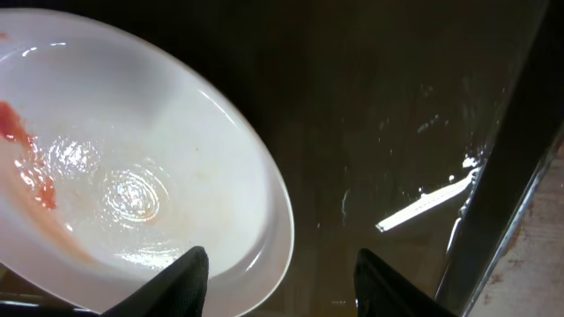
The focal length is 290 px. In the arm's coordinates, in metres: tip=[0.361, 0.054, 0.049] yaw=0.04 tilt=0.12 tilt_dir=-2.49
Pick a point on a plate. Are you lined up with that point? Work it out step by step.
Plate: pixel (132, 176)
Spot straight below the gripper: (291, 174)
Gap right in the image ≈ -0.082 m
Gap up in the image ≈ -0.004 m
Image right, in the arm's axes = (cos(yaw), sin(yaw)) = (cos(0.04), sin(0.04)) = (0.999, 0.040)
Image up, in the arm's axes = (-sin(yaw), cos(yaw)) = (-0.040, 0.999)
Move = gap right * image right + gap up * image up = -0.082 * (0.999, 0.040) + (-0.004) * (-0.040, 0.999) = (-0.082, -0.007) m
Target = tip + move = (0.361, 0.054) + (-0.082, -0.007) = (0.279, 0.047) m
Distance to move = sqrt((-0.082)^2 + (-0.007)^2) = 0.082 m
Lined up (within 0.02 m)? 0.082 >= 0.02, so no
